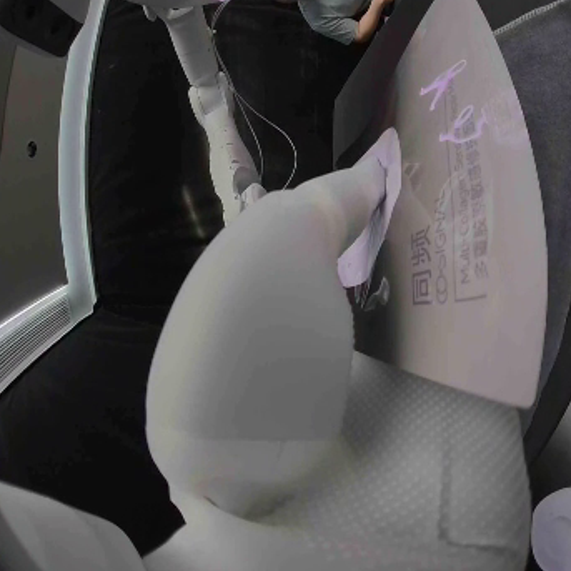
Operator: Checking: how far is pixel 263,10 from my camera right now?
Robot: 95.7 cm
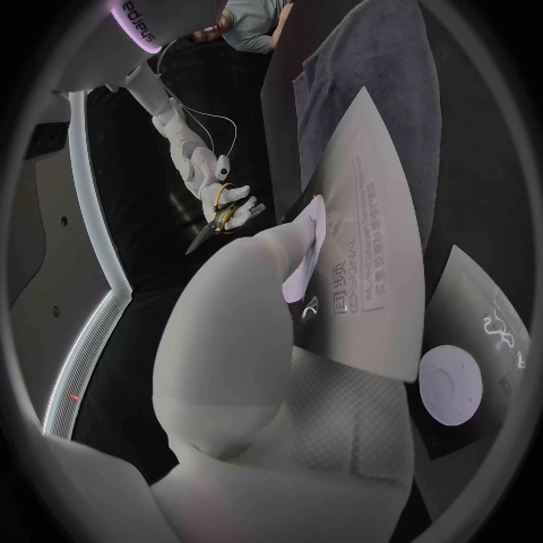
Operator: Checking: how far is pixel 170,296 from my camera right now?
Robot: 125.4 cm
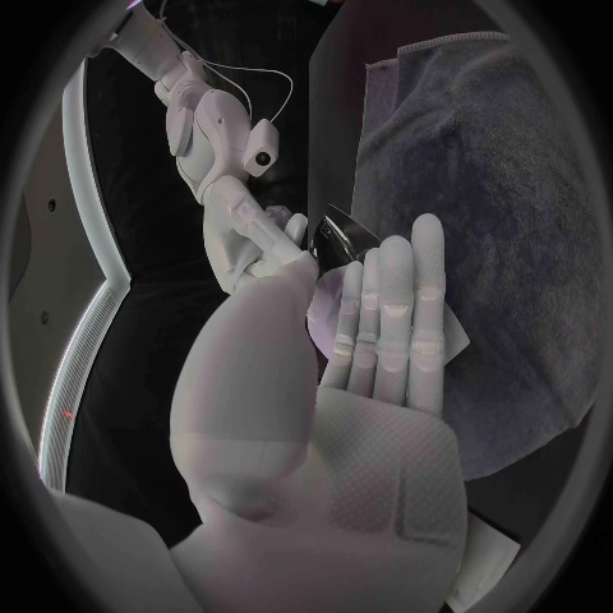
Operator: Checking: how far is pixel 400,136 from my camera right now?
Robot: 12.8 cm
